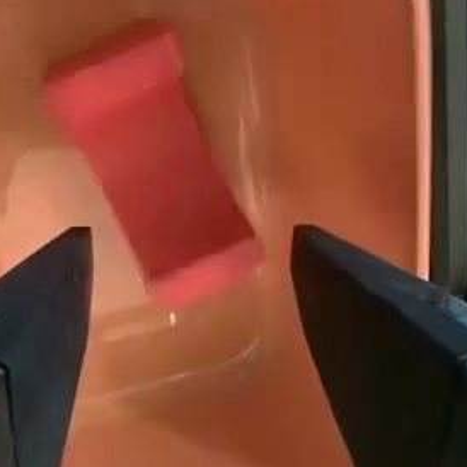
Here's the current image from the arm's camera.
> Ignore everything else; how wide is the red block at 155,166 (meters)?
0.030
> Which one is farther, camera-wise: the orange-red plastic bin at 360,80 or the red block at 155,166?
red block
